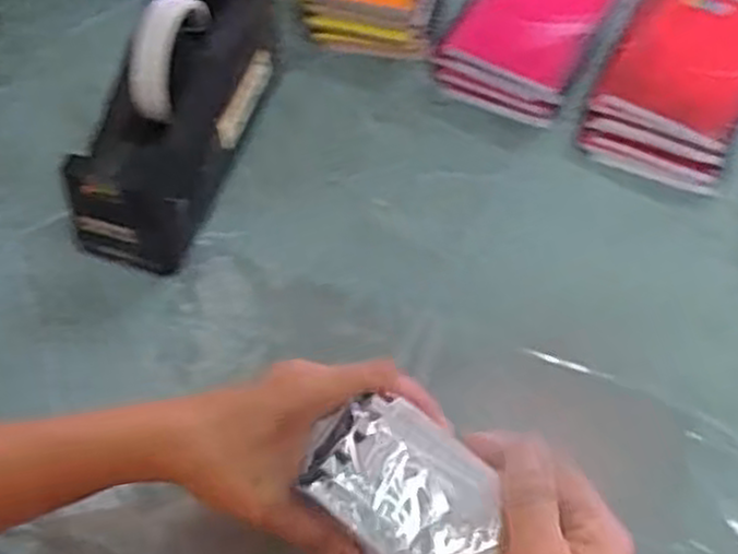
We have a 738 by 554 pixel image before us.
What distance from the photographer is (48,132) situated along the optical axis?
60.5 centimetres

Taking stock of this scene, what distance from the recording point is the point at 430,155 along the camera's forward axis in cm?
61.1

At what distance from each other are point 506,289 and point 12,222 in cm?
35.0

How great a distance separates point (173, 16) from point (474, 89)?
0.742ft

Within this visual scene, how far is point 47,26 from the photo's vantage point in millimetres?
701

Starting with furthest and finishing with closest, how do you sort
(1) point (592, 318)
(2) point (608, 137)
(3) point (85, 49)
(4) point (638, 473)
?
(3) point (85, 49) → (2) point (608, 137) → (1) point (592, 318) → (4) point (638, 473)

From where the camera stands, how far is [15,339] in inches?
21.69

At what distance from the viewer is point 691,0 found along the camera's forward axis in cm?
63.3

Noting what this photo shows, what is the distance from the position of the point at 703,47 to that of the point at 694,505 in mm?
319

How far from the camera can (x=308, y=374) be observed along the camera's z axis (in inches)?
15.05

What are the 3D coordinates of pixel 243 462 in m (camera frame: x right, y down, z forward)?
(-0.055, 0.081, 0.367)

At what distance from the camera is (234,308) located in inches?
21.75

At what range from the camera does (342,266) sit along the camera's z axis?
0.570 meters

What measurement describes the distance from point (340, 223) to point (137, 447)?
0.251 meters

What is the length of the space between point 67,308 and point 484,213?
0.957 feet

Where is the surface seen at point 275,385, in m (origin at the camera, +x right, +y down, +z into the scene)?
(-0.043, 0.049, 0.380)

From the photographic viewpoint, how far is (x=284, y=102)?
62.6 cm

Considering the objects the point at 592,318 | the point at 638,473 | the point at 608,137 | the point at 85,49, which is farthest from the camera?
the point at 85,49

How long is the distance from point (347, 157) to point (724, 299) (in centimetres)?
26.4

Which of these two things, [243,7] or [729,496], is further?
[243,7]

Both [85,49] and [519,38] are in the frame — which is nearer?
[519,38]

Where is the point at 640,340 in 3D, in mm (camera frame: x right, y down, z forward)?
(164, 38, 532)

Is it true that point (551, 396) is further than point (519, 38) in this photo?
No
